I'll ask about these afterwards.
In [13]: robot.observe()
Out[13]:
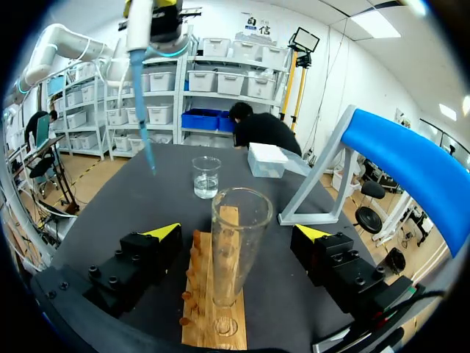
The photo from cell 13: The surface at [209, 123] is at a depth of 160 centimetres.
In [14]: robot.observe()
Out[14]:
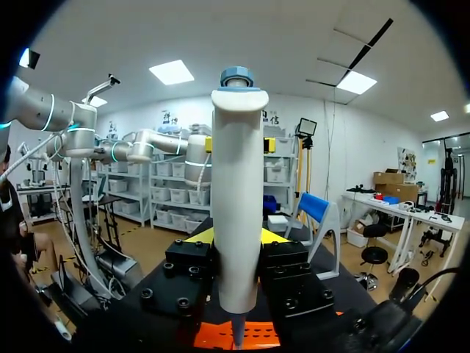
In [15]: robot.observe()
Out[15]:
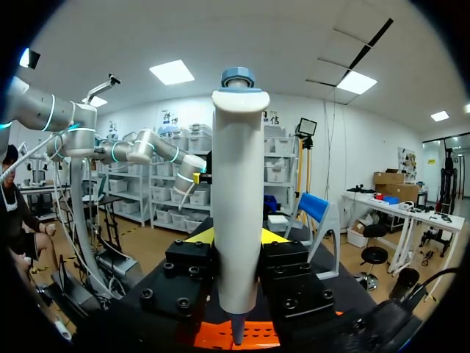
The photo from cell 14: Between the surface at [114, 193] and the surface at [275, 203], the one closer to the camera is the surface at [275, 203].
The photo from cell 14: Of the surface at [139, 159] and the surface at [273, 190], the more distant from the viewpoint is the surface at [273, 190].
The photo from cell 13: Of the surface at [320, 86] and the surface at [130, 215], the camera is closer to the surface at [130, 215].
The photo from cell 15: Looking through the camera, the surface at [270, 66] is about 186 centimetres away.
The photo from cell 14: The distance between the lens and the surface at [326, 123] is 260 centimetres.
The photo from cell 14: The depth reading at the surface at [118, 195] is 247 centimetres.
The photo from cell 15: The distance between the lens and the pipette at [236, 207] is 7 centimetres.
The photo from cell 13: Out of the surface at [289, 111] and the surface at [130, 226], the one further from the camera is the surface at [289, 111].
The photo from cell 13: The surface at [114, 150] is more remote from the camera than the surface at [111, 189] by 151 centimetres.
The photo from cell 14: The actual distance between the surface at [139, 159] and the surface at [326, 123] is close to 308 centimetres.
